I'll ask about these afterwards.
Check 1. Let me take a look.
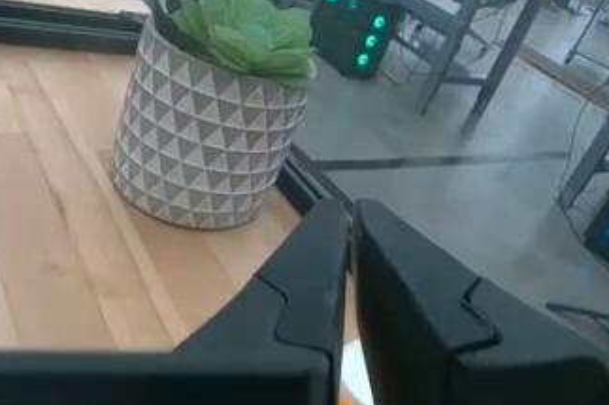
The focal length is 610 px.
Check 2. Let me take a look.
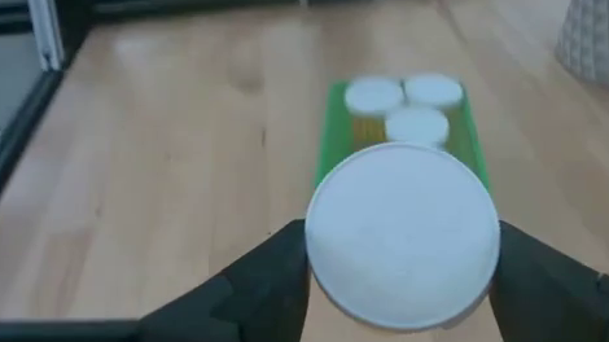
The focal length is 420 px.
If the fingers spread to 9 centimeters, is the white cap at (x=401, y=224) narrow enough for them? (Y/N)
Y
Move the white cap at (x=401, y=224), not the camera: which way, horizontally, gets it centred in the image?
left
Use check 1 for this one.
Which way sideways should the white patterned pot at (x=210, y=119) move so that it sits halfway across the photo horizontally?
right
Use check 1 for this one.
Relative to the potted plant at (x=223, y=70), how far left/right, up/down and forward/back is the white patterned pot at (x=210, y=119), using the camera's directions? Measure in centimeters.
1.0 left; 3.2 down; 1.1 forward
